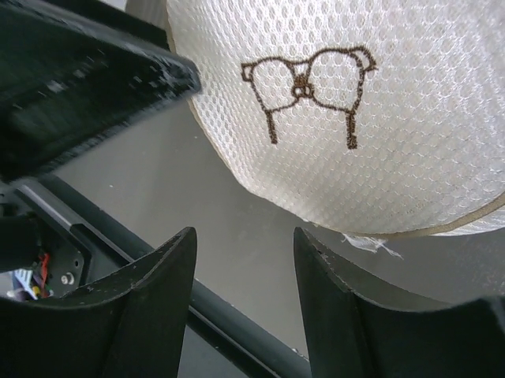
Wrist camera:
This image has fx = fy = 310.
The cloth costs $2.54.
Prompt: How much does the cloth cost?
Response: The cloth costs $2.54.

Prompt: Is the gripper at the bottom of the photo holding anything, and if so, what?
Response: Nothing between its fingers

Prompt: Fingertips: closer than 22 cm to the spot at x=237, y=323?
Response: yep

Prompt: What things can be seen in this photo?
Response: There is a white textured cloth with a glasses design, a pair of black gripper fingers, a blurry dark part at the left, a dark bar, some coloured wires and a grey surface.

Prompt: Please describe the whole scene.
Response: Two black gripper fingers reach up from the bottom edge over a plain grey surface. A white textured cloth with a brown edge and a drawing of a pair of glasses is at the upper right. A blurry dark part comes in from the left and meets the cloth's edge, and a dark bar runs along the lower left.

